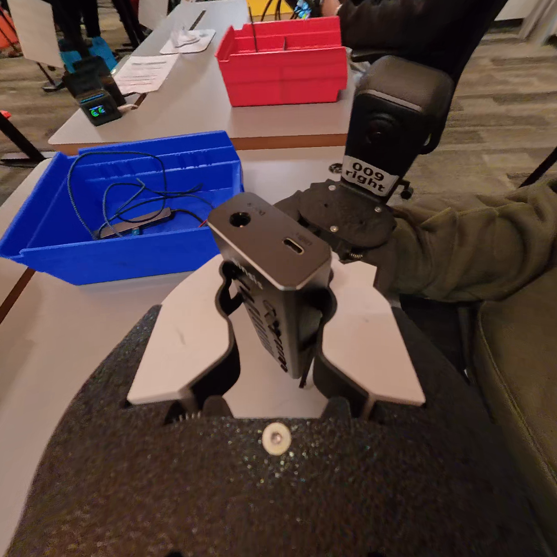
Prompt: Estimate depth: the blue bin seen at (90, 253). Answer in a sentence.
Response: The camera's distance to the blue bin seen at (90, 253) comes out to 11.6 in.

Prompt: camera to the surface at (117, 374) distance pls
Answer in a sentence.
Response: The distance from the camera to the surface at (117, 374) is 2.6 in.

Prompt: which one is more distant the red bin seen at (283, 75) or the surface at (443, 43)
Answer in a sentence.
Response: Checking the red bin seen at (283, 75) against the surface at (443, 43), the farther from the camera turns out to be the surface at (443, 43).

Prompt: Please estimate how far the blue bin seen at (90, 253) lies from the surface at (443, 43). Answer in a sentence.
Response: Taking depth into account, the blue bin seen at (90, 253) and the surface at (443, 43) are 37.7 in apart.

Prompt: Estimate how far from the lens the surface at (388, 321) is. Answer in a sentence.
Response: The range from the camera to the surface at (388, 321) is 3.3 in.

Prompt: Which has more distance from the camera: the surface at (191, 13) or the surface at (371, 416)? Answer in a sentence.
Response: As for the surface at (371, 416) and the surface at (191, 13), the farther away is the surface at (191, 13).

